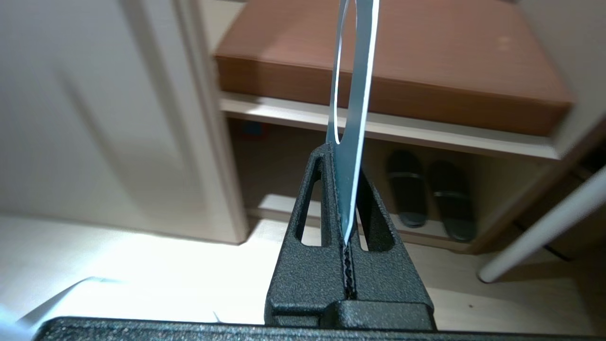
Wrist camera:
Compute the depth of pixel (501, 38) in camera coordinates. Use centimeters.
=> 65.5 centimeters.
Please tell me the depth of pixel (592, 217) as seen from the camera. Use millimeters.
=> 775 millimeters.
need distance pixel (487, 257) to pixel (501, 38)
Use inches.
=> 23.2 inches.
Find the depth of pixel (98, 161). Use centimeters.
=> 64.5 centimeters.
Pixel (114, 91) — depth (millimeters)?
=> 488 millimeters.
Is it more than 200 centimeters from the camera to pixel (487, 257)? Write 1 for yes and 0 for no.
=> 0
